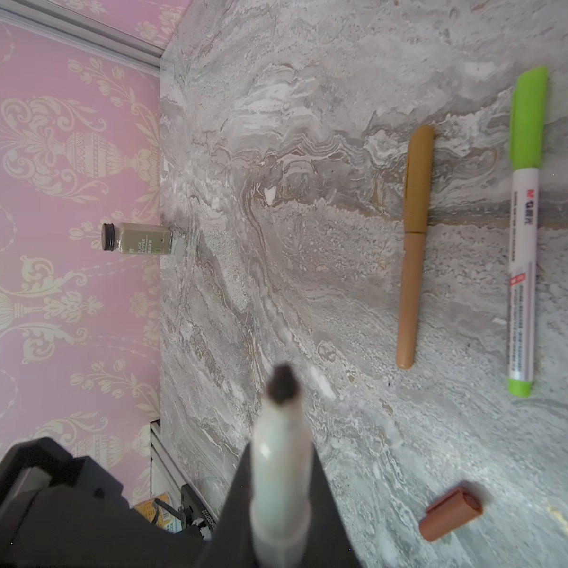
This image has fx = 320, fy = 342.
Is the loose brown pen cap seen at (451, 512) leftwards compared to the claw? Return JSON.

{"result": false}

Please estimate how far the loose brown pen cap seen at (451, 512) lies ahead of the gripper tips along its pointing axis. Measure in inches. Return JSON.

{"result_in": 1.6}

